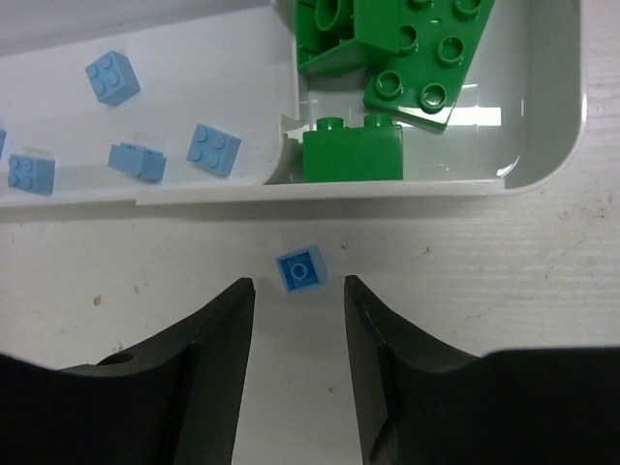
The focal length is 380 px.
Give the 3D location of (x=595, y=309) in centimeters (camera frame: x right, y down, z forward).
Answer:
(10.4, 2.7, 13.9)

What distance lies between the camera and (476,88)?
13.8 centimetres

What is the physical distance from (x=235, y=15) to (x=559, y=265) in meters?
0.159

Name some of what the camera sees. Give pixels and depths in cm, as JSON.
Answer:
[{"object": "tray", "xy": [436, 189], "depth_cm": 10.5}, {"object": "table", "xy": [484, 292], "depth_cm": 14.7}]

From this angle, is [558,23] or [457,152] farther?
[457,152]

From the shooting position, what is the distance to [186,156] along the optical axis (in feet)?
0.548

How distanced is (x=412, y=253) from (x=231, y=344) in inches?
3.22

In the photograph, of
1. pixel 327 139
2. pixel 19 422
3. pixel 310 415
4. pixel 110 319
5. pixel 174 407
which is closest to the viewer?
pixel 19 422

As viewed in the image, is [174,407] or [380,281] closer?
[174,407]

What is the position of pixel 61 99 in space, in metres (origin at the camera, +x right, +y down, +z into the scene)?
(-0.119, -0.065, 0.180)

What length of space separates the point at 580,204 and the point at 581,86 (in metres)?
0.057

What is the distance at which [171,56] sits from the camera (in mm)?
163

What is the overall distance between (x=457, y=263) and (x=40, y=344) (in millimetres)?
215

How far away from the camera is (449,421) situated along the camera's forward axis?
1.65 inches

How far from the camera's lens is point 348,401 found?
16.5 centimetres

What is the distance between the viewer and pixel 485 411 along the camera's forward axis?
33mm

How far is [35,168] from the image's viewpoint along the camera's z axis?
17.6cm

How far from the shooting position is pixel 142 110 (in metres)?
0.170
